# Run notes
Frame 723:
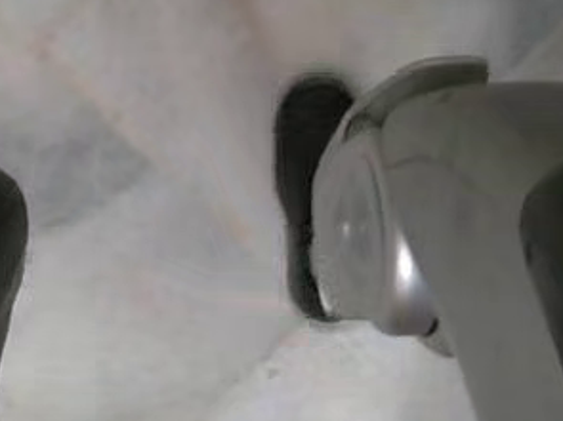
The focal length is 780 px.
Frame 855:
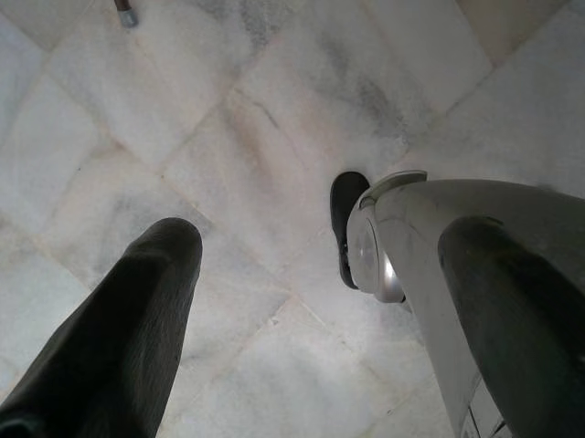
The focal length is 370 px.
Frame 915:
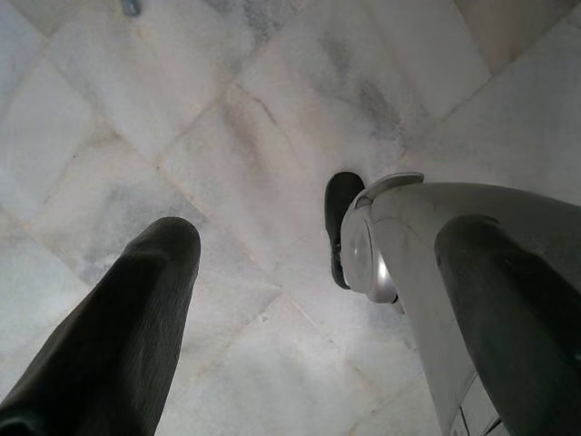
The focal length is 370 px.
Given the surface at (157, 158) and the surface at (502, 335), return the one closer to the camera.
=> The surface at (502, 335).
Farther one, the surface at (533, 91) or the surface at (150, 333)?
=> The surface at (533, 91).
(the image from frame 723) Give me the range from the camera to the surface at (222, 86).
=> 58.9 cm.
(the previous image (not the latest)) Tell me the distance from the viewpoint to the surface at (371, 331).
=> 62.6 cm.
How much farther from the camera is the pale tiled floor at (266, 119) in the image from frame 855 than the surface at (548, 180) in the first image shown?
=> 49.0 cm.
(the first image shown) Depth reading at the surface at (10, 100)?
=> 58.9 cm.
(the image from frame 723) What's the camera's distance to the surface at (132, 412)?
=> 64.7 cm.
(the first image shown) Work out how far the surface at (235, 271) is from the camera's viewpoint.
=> 62.1 cm.
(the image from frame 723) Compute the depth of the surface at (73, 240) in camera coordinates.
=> 61.5 cm.
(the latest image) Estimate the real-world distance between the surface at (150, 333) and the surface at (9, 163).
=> 72.3 cm.
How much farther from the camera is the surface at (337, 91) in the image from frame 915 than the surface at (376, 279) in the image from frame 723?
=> 30.9 cm.
